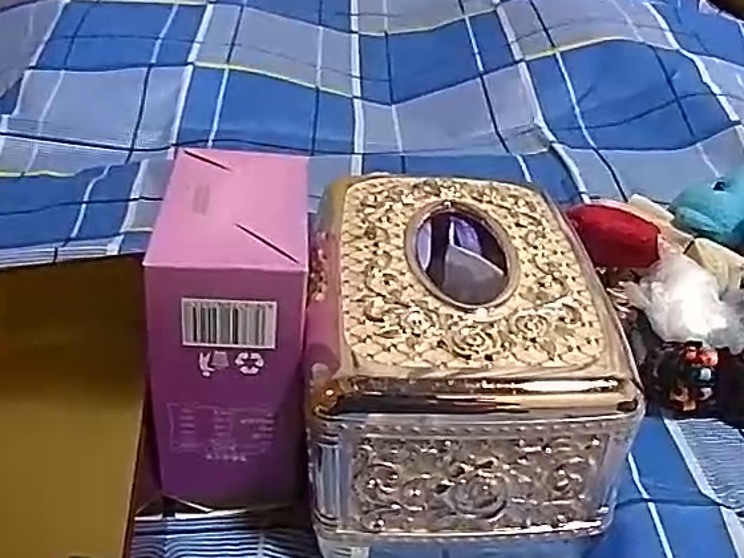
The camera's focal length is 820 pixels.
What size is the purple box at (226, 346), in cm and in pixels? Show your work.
True size ~ 15.3 cm
Endpoints: (226, 152), (226, 505)
Size in the image = 505 - 152 = 353 px
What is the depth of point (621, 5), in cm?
88.7
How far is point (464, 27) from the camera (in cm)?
90.8
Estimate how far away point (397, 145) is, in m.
0.761
